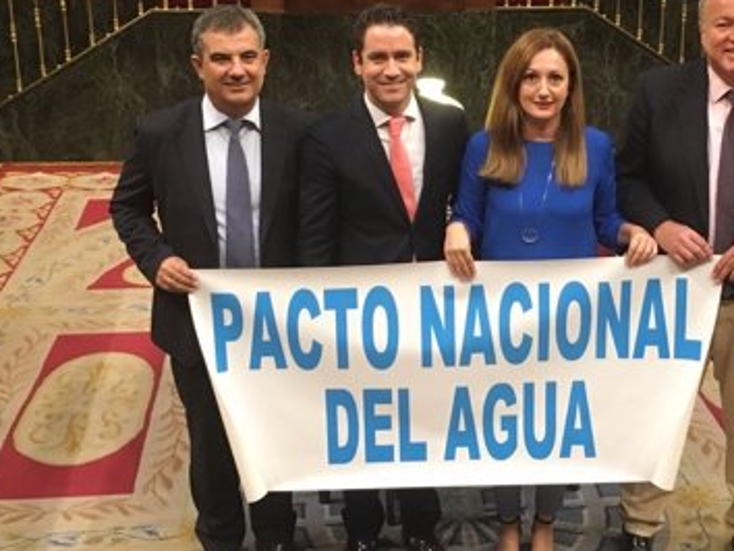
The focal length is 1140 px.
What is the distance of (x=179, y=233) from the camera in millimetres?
2692

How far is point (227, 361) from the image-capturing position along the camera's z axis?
2.73 metres

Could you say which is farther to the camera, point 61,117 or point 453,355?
point 61,117

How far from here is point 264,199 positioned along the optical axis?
2672 mm

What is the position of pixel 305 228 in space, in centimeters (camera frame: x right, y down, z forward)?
(-14, -11, 265)

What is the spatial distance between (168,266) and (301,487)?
625 mm

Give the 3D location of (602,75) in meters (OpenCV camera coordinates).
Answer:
(1.43, -1.22, 6.83)

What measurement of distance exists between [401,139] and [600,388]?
765mm

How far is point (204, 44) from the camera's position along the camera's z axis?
2.51 m

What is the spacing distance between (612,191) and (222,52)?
0.94 metres

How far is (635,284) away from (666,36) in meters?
5.04

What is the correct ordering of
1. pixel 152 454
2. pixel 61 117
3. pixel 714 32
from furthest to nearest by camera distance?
pixel 61 117, pixel 152 454, pixel 714 32

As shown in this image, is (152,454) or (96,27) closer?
(152,454)

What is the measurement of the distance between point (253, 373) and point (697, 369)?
41.2 inches

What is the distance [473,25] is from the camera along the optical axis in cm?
683

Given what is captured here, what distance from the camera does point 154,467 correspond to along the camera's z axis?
359 cm

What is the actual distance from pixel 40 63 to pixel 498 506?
5.20 m

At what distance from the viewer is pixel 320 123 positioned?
8.53 feet

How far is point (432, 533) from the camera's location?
3018 millimetres

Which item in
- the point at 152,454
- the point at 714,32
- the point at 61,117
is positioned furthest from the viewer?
the point at 61,117

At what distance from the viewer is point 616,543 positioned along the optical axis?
10.0 ft

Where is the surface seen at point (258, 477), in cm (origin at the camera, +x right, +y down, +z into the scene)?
(-25, 47, 277)
